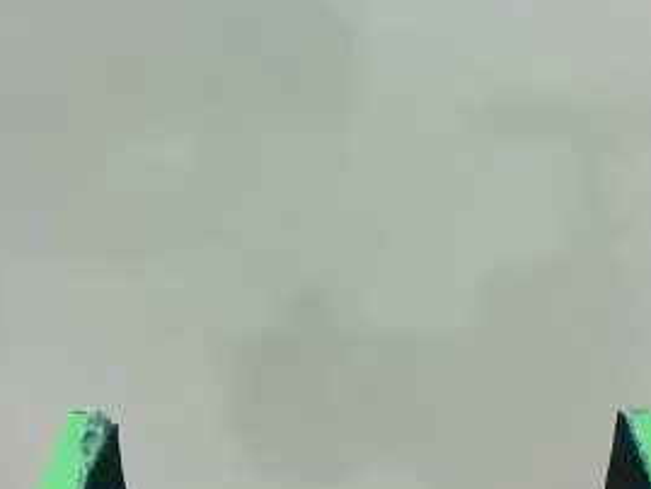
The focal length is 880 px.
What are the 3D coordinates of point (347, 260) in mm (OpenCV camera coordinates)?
(6, 5, 259)

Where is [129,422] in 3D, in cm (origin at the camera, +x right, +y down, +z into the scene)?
(-5.7, 5.2, 24.7)

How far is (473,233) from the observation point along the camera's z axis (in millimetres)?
265

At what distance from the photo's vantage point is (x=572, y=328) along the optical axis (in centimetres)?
26.8

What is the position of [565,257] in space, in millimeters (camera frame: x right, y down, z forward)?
(76, 5, 269)

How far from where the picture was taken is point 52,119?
0.249 m

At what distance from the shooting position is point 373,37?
0.865 ft

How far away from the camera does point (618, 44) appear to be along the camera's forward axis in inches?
10.86

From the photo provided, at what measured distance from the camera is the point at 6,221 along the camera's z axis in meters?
0.245

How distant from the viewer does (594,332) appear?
269mm

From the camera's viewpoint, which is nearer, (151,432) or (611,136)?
(151,432)

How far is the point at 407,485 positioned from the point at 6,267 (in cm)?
13.6

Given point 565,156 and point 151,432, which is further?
point 565,156

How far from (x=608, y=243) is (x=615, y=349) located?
0.035 meters

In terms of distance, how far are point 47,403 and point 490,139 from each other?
6.14 inches

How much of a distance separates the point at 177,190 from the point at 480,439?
0.119 metres

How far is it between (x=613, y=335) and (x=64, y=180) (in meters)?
0.177

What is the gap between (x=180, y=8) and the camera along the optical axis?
0.256m

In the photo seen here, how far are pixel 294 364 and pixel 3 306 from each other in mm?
87

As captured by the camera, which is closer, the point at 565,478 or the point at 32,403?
the point at 32,403

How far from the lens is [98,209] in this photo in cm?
24.9
